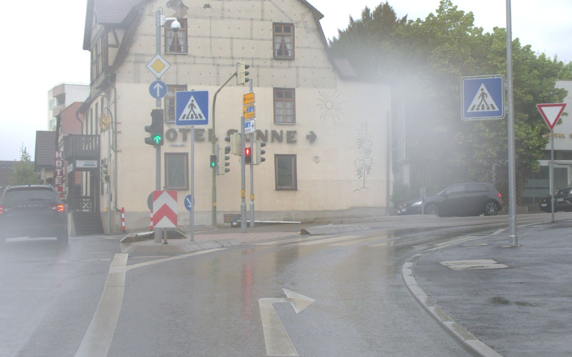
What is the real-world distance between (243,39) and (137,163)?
7458 millimetres

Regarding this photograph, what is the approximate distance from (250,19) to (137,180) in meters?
8.95

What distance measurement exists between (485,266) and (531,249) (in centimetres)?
355

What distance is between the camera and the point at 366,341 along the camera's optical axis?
9394 millimetres

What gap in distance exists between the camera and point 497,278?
46.9ft

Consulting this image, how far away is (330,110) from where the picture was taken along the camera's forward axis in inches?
1919

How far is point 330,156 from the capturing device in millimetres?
48664

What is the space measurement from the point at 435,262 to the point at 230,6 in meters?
32.5

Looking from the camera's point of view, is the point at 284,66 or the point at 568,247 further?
the point at 284,66

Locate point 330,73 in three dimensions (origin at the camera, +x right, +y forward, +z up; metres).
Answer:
(2.09, 48.85, 4.86)

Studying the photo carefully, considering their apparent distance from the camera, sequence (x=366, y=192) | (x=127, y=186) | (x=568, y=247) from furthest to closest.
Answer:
(x=366, y=192), (x=127, y=186), (x=568, y=247)

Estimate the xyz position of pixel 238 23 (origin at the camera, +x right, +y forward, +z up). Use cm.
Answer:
(-218, 4773, 701)

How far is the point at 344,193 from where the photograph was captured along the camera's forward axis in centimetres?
4869

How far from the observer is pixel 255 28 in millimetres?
48023

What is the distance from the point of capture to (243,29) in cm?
4783

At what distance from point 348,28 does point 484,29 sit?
11174 millimetres

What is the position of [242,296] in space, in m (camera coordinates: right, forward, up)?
(-0.88, 21.52, -2.40)

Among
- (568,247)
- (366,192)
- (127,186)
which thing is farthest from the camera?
(366,192)

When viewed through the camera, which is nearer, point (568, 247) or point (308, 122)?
point (568, 247)

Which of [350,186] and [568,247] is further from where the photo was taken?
[350,186]

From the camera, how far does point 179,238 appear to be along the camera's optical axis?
2625cm

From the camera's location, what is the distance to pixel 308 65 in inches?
1914

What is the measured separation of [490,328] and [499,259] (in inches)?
274
